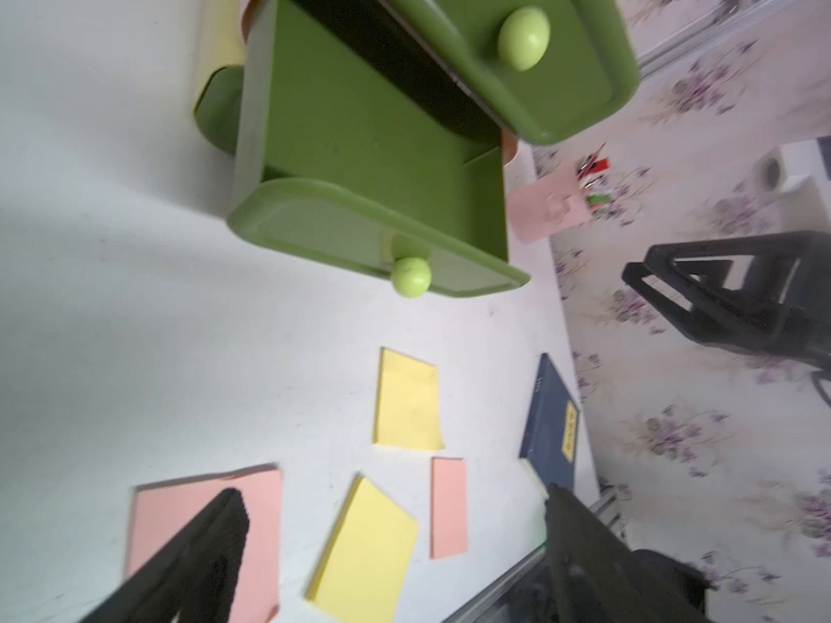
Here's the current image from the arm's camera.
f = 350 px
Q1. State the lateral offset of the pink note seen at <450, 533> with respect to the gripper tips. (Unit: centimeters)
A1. Right 4.2 cm.

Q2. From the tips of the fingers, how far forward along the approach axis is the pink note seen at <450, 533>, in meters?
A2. Approx. 0.140 m.

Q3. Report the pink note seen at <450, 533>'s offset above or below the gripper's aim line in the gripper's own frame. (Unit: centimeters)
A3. Down 23.6 cm.

